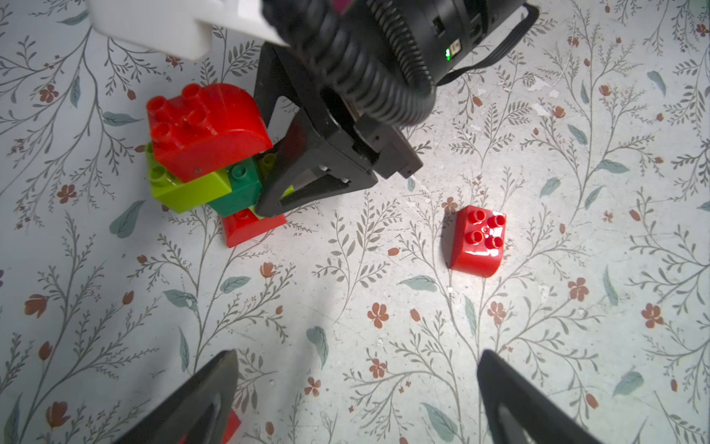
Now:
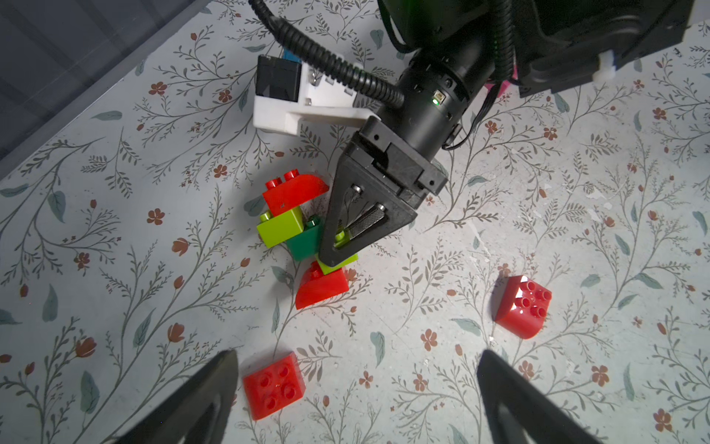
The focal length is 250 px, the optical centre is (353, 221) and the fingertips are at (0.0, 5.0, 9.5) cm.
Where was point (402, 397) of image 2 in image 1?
[360, 391]
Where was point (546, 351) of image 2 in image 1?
[515, 283]
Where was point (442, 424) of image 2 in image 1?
[413, 406]
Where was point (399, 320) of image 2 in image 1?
[338, 304]
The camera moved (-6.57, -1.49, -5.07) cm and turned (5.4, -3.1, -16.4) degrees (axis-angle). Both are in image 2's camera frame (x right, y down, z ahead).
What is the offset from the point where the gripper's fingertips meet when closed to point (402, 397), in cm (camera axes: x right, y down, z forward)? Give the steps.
Same point in image 1: (360, 391)
Lens distortion: small
With the camera's turn undone = (360, 391) rotated by (-5.4, 3.1, 16.4) degrees = (319, 424)
Disparity in x = 319 − 402 = -83 px
Pixels from centre = 319 − 353 = -34 px
Depth = (focal length × move right − pixels from centre × move ahead) / disparity = (250 × (-6.57) − (-34) × (-5.07)) / (-83) = (-1642.5 − 172.38) / (-83) = -1814.88 / (-83) = 21.9 cm
Right of the camera ≈ 4.3 cm
Down from the camera ≈ 14.5 cm
From the fingertips = (right, down, depth) − fingertips = (4.3, 14.5, 21.9) − (0.0, 5.0, 9.5) = (4.3, 9.5, 12.4) cm
Is that point where the fingertips would close? no
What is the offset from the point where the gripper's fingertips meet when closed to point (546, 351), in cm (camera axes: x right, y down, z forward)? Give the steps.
Same point in image 1: (515, 283)
Lens distortion: small
With the camera's turn undone = (515, 283) rotated by (-5.4, 3.1, 16.4) degrees = (512, 360)
Disparity in x = 512 − 546 = -34 px
Pixels from centre = 512 − 353 = 159 px
Depth = (focal length × move right − pixels from centre × move ahead) / disparity = (250 × (-6.57) − 159 × (-5.07)) / (-34) = (-1642.5 − (-806.13)) / (-34) = -836.37 / (-34) = 24.6 cm
Right of the camera ≈ 19.1 cm
Down from the camera ≈ 12.0 cm
From the fingertips = (right, down, depth) − fingertips = (19.1, 12.0, 24.6) − (0.0, 5.0, 9.5) = (19.1, 7.0, 15.1) cm
Is that point where the fingertips would close? no
